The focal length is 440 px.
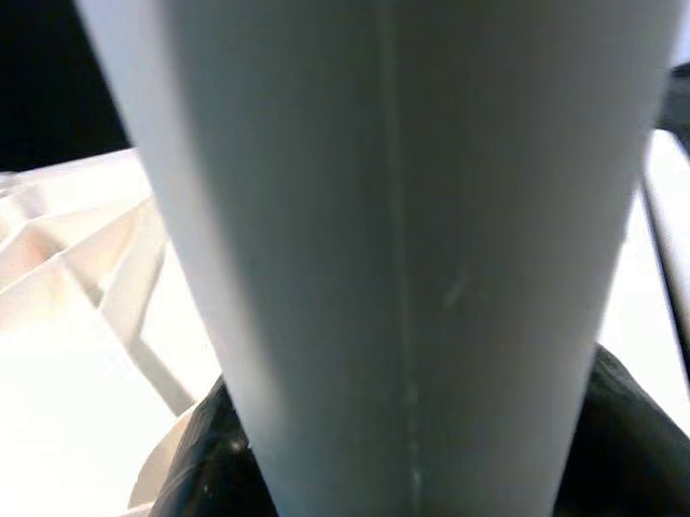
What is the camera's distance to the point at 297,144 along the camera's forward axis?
0.04 metres

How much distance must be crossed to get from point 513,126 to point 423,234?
13mm

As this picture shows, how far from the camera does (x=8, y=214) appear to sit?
0.27 metres

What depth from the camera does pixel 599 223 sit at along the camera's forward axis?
0.05 metres

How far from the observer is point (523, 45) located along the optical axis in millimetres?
37

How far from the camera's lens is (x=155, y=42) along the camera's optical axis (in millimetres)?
40

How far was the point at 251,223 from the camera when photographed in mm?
44

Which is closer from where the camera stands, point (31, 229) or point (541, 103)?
point (541, 103)

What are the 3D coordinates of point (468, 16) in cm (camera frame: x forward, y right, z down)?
(3.5, 1.0, -1.9)

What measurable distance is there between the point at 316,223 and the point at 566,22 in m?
0.03

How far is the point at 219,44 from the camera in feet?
0.12

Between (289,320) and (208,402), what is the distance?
0.03 m

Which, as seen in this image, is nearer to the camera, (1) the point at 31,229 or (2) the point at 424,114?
(2) the point at 424,114

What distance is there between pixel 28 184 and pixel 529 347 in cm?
35.1

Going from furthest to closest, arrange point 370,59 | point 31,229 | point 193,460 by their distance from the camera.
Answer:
point 31,229 > point 193,460 > point 370,59

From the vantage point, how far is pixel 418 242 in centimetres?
4.2

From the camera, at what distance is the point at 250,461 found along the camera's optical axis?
0.196ft

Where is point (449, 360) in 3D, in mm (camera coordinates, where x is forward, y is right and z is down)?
(49, 12, 12)

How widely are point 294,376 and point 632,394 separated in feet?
0.15

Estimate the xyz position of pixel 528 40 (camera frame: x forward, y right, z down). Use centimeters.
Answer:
(3.7, 1.5, -1.8)

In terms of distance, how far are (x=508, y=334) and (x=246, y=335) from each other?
31mm

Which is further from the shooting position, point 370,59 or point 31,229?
point 31,229

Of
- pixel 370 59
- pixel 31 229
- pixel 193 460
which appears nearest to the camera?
pixel 370 59
